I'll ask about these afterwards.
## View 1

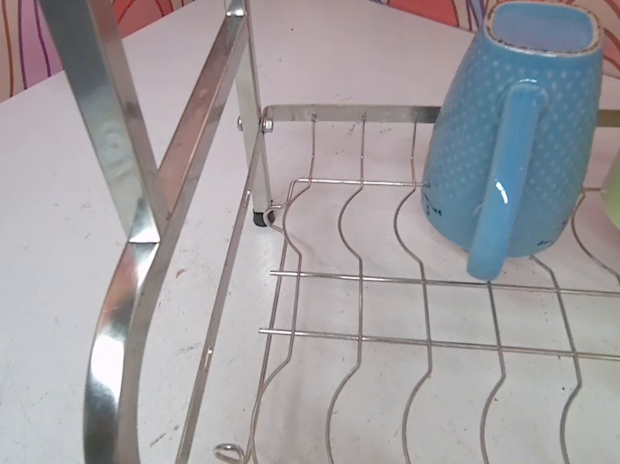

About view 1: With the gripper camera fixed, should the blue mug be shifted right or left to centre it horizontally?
left
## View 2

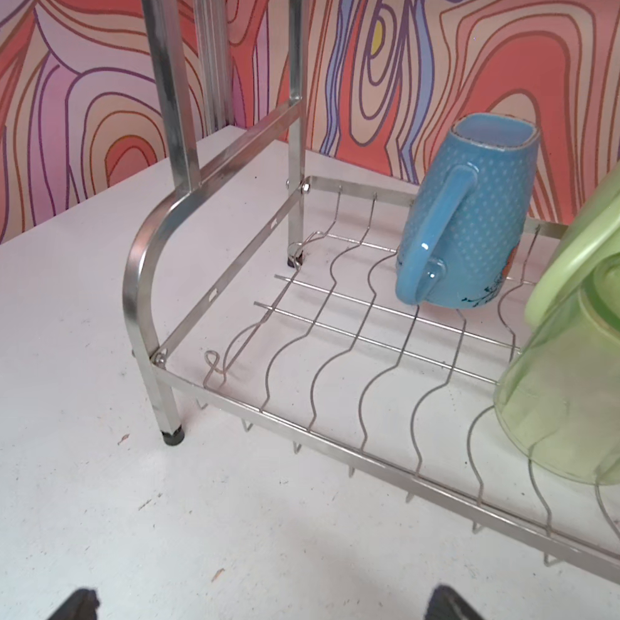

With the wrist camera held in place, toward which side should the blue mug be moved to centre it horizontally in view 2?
left
